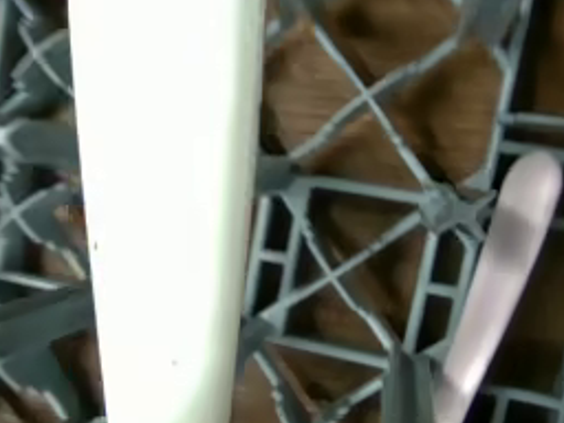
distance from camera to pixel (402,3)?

9.2 inches

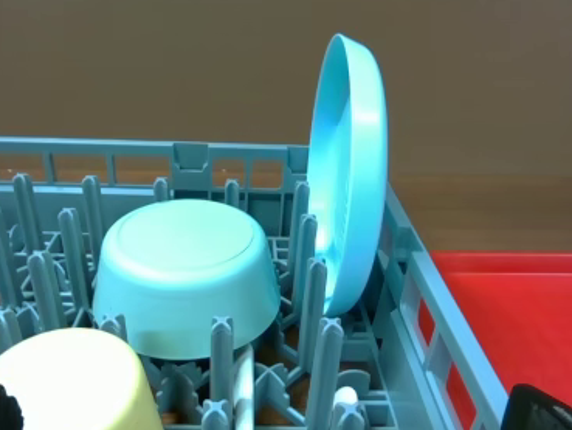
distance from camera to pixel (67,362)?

6.8 inches

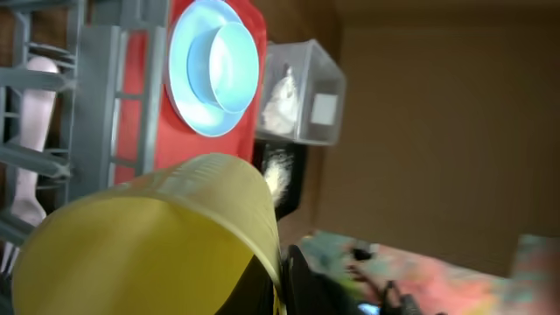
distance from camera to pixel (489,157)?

34.4 inches

